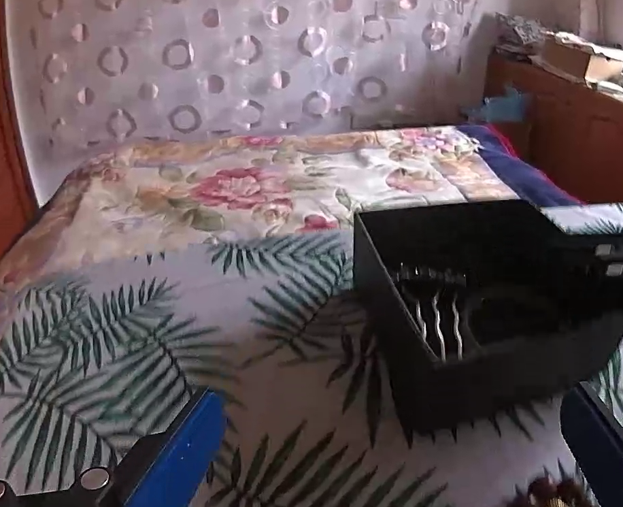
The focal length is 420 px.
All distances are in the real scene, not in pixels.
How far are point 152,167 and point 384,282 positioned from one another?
1147mm

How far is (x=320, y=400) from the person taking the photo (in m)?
0.209

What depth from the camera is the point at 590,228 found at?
0.341 m

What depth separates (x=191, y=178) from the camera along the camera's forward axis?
45.36 inches

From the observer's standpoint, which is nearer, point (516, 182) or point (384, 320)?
point (384, 320)

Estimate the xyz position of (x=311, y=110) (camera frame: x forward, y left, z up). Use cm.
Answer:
(200.9, 2.0, 70.9)

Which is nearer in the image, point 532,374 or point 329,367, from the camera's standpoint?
point 532,374

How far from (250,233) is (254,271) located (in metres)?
0.579

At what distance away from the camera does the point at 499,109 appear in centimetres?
166.0

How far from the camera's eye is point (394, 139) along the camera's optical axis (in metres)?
1.336

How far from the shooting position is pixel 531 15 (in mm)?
1812

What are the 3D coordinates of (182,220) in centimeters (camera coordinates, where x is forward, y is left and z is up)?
(94.0, 30.2, 7.8)

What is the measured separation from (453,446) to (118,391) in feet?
0.614

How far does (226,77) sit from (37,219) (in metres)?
1.179

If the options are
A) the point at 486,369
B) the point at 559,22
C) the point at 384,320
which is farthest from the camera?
the point at 559,22

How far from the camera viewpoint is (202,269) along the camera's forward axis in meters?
0.311

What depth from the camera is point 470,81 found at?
6.539 feet

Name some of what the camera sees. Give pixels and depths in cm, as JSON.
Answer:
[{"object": "bed", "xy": [326, 454], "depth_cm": 18.3}]
